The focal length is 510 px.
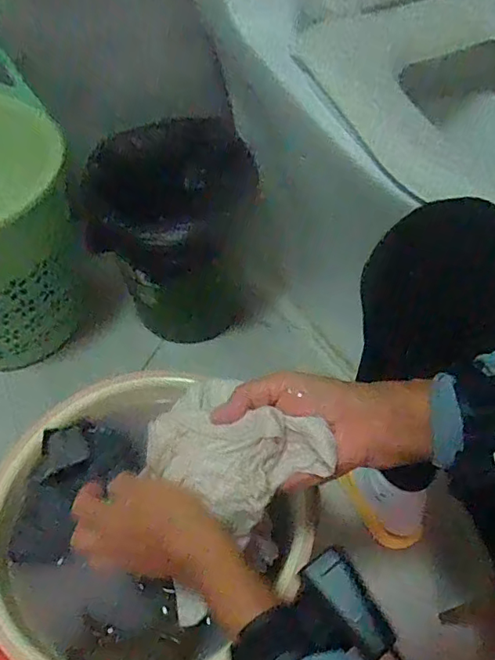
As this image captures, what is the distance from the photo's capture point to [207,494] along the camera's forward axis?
35.4 centimetres

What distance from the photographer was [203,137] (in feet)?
2.868

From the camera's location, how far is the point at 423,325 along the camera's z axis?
1.536 feet

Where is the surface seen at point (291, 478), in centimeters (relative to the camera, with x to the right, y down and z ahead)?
(3.2, 11.0, 34.7)

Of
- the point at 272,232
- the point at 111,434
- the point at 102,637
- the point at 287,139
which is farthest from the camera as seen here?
the point at 272,232

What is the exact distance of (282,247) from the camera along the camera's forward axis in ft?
3.200

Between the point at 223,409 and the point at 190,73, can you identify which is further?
the point at 190,73

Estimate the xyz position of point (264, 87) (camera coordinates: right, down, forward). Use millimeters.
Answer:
(24, -313, 796)

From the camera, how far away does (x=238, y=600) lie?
288 millimetres

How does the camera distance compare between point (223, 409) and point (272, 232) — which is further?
point (272, 232)

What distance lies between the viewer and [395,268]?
456 millimetres

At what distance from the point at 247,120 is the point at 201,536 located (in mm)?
710

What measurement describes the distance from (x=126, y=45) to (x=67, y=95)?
0.149m

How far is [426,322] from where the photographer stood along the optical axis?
0.466 m

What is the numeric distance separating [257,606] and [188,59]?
0.835 metres

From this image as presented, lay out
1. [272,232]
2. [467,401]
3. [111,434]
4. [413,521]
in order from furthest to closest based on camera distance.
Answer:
[272,232] > [413,521] > [111,434] > [467,401]

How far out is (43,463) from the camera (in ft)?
1.756

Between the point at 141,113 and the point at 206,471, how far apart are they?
791 mm

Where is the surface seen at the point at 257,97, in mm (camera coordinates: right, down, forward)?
(15, -312, 827)

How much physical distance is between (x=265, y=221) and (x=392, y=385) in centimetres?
63.2

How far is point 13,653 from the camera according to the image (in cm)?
40.8

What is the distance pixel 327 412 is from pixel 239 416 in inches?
2.42
